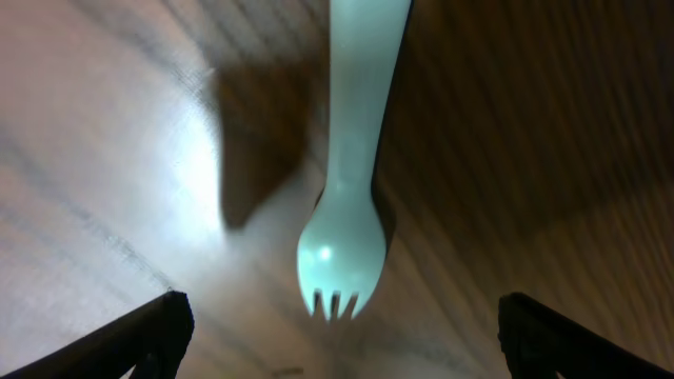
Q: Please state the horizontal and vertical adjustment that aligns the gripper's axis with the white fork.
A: right 0.2cm, up 1.3cm
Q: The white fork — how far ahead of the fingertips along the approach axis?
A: 1.5cm
